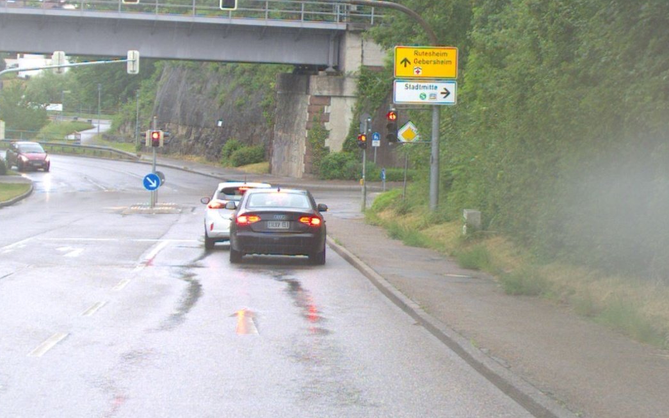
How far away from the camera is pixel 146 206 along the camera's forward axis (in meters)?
74.9

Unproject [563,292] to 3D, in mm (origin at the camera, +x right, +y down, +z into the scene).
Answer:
(3115, 1123, 29836)

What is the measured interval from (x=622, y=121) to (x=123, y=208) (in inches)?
1766

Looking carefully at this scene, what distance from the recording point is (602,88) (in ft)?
113

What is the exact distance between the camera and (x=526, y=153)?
4266cm

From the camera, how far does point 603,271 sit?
32.6m

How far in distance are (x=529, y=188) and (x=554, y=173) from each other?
3.50 metres

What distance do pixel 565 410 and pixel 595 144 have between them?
21285 mm

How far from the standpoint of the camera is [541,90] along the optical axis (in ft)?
132

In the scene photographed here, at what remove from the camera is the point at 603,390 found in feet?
53.3

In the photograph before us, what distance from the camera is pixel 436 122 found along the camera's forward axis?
2594 inches

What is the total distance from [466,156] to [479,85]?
255 cm

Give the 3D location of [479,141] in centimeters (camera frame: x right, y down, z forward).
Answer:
(357, -167, 5418)

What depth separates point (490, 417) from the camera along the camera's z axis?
14772mm

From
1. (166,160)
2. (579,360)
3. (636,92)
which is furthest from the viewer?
(166,160)

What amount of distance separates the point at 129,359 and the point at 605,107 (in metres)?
13.6

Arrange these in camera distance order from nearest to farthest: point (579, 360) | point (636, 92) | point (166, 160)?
point (579, 360) < point (636, 92) < point (166, 160)

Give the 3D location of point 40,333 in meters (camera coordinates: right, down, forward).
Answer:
(-2.97, 1.25, 22.08)

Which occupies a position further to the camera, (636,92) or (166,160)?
(166,160)

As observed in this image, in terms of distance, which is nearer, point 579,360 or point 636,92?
point 579,360

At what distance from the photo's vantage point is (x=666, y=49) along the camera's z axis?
29807mm

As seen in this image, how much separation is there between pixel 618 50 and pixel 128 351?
47.4 feet
